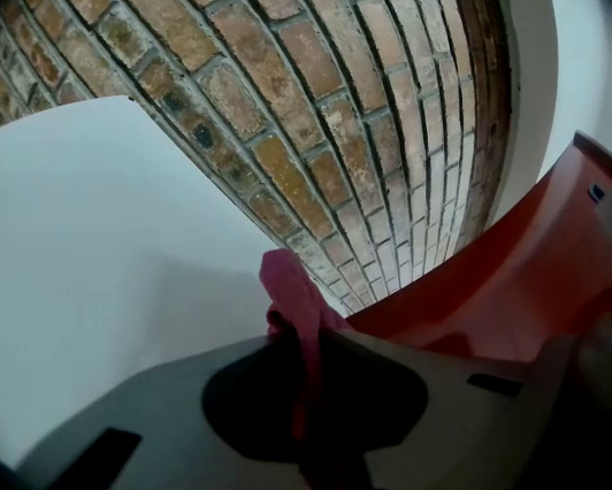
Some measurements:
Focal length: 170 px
<question>what depth is the spot at pixel (186, 255) at
(in cm) Just the number.</question>
<answer>16.3</answer>
<question>The cloth near (292, 305) and the spot at pixel (246, 132): which of them is farther from the lens?</question>
<answer>spot at pixel (246, 132)</answer>
<question>Say how much deeper the spot at pixel (334, 197) sits than the spot at pixel (296, 330). (in cm) Just the number.</question>
<answer>21.6</answer>
<question>I need to know which is nearer the camera, the spot at pixel (341, 293) or the spot at pixel (154, 255).</question>
<answer>spot at pixel (154, 255)</answer>
<question>Is the spot at pixel (457, 288) at less than 20 centimeters from the camera?</question>
<answer>Yes.</answer>
<question>Estimate the real-world distance between the spot at pixel (154, 255) and the cloth near (292, 305). (in cm) Just the number.</question>
<answer>13.6</answer>
